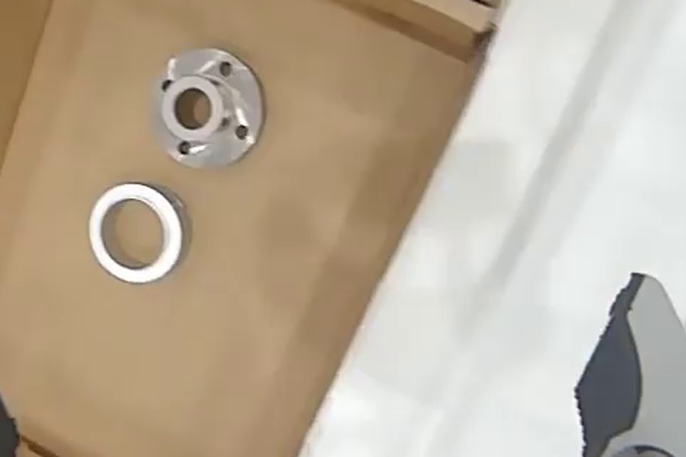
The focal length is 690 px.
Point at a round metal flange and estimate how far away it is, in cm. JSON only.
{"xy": [210, 97], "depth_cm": 30.5}
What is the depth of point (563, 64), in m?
0.286
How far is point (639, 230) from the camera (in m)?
0.286
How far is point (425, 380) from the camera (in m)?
0.324
